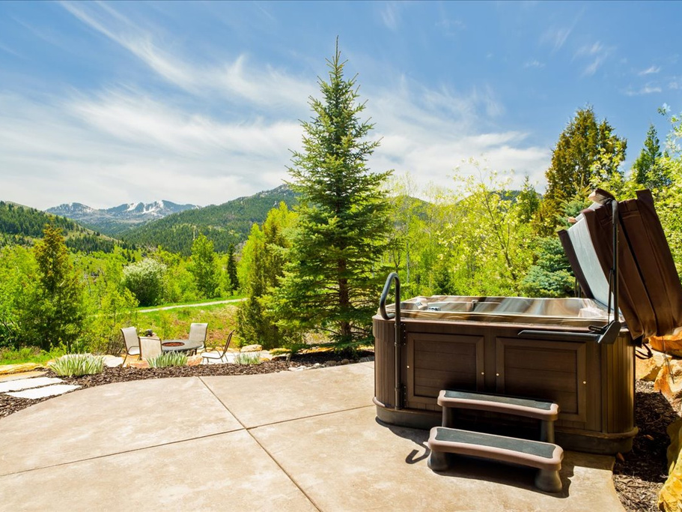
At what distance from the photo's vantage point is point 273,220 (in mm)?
16549

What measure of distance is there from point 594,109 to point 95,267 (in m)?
59.7

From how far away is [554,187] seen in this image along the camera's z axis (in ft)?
90.5

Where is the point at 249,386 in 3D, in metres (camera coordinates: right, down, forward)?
(-1.17, 1.67, 4.98)

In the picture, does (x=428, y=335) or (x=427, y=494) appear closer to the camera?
(x=427, y=494)

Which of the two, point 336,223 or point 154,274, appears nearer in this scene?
point 336,223

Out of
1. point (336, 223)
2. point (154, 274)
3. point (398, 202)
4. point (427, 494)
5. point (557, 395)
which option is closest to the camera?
point (427, 494)

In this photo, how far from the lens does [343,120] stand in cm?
848

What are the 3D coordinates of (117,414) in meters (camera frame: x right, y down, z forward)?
(-2.31, 1.64, 4.05)

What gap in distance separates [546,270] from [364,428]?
9.51 m

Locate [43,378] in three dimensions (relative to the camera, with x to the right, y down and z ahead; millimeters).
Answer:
(-4122, 1704, 5457)

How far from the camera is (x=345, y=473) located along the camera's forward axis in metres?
2.73

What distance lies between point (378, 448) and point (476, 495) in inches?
36.2

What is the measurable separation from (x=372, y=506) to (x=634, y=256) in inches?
90.4

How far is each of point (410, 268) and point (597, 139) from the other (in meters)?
17.1

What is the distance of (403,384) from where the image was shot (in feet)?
11.4

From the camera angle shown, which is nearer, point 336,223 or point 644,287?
point 644,287

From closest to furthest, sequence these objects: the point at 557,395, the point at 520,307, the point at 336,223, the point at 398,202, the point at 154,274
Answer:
the point at 557,395
the point at 520,307
the point at 336,223
the point at 398,202
the point at 154,274

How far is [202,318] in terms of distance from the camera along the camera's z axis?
965 inches

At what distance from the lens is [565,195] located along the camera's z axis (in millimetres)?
25759

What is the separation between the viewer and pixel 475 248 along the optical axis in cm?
1731

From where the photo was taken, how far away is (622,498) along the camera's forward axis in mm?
2339

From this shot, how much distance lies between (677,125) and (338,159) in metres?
9.93
